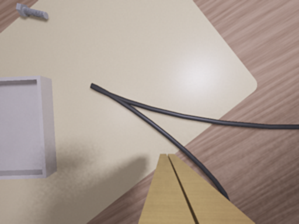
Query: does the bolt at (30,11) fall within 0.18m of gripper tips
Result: nope
